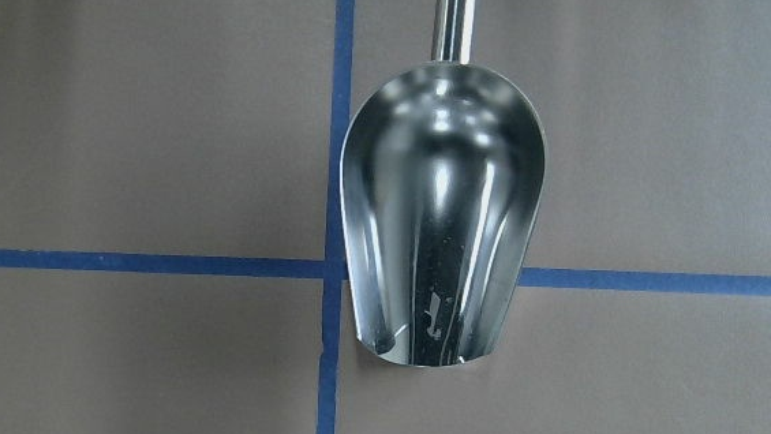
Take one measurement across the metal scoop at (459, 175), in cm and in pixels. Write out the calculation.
Physical size ≈ 9.6 cm
Edge pixels: (340, 175), (543, 175)
Apparent size = 543 − 340 = 203 px
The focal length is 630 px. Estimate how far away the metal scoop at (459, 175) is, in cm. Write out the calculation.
Distance from the camera = focal length × physical size ÷ apparent size = 630 × 9.6 ÷ 203 = 29.8 cm
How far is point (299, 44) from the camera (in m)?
0.347
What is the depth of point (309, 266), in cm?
34.3
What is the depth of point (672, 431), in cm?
33.3
